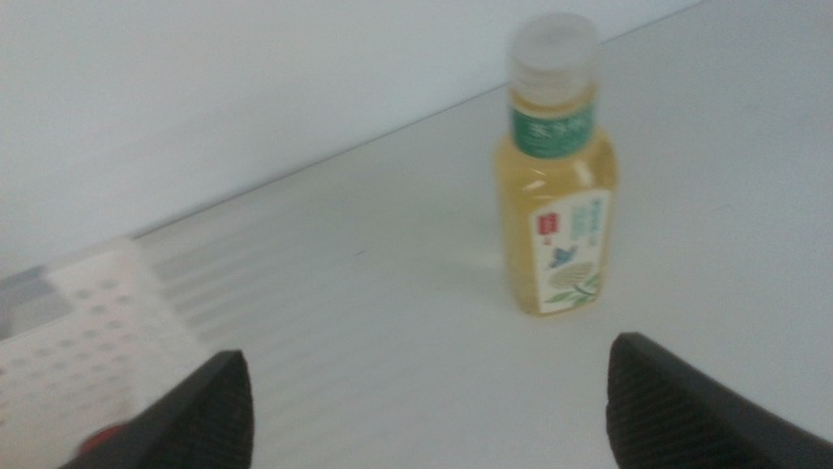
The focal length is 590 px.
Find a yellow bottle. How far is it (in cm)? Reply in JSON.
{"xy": [555, 183], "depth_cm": 29.5}
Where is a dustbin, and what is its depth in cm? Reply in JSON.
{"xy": [78, 331], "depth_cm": 37.2}
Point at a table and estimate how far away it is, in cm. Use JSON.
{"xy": [389, 325], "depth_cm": 43.2}
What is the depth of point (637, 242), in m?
0.428
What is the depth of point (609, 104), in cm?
51.6
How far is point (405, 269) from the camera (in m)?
0.460
